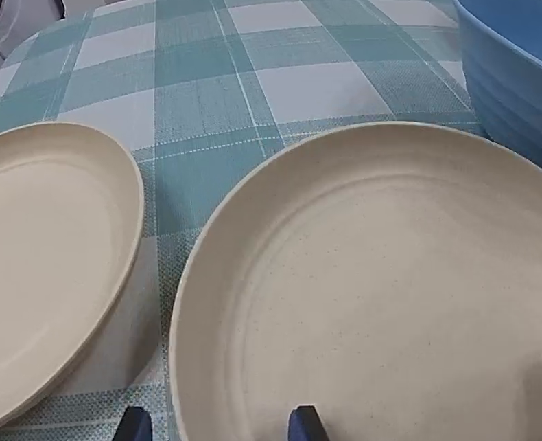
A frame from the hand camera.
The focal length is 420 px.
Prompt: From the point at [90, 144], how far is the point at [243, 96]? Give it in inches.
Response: About 4.3 inches

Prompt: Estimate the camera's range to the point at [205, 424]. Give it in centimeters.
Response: About 11.3 centimeters

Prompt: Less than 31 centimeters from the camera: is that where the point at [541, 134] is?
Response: Yes

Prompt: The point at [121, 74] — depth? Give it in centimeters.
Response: About 31.9 centimeters

